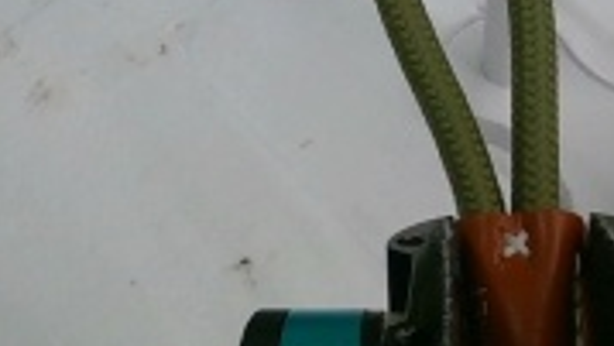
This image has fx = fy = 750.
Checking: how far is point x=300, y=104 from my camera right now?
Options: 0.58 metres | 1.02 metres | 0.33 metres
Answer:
0.33 metres
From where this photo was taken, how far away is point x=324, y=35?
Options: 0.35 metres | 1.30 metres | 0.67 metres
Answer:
0.35 metres
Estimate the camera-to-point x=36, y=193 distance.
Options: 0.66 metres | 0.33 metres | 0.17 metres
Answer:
0.33 metres
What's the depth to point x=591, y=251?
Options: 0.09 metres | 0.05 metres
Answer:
0.09 metres
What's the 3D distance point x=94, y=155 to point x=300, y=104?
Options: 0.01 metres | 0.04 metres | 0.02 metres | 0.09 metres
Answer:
0.09 metres
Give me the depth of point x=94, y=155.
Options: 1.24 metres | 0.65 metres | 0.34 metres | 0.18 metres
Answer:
0.34 metres
